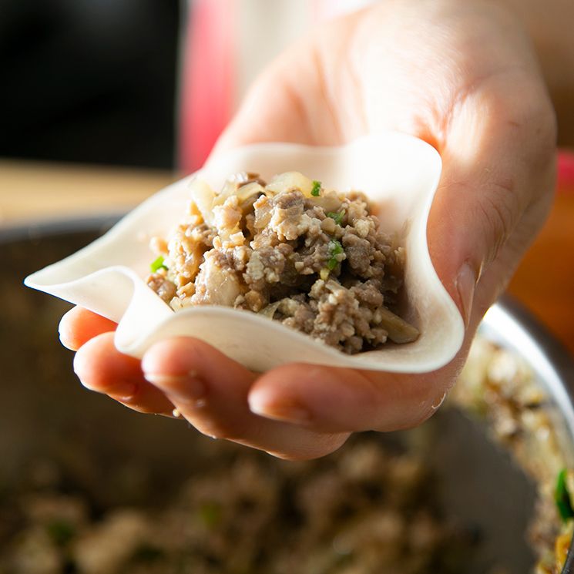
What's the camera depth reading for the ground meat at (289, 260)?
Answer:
22.6 centimetres
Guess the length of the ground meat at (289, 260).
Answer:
5.5 centimetres
